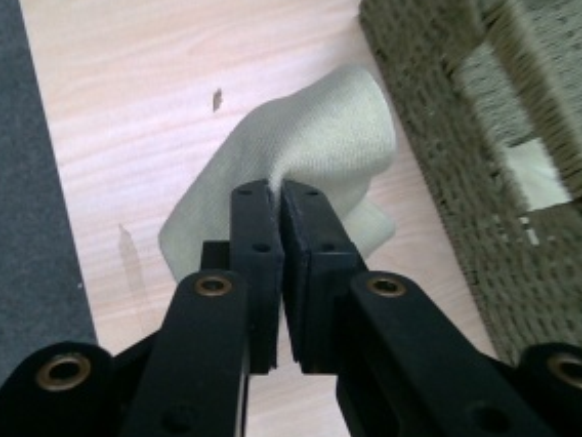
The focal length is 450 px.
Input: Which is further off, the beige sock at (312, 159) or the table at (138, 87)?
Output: The table
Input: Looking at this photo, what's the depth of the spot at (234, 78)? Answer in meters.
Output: 0.293 m
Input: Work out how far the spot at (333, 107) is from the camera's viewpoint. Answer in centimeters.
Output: 13.7 cm
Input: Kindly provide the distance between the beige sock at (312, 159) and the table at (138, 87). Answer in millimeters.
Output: 198 mm
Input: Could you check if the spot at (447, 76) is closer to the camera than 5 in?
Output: No
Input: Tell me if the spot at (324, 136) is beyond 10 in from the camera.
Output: No
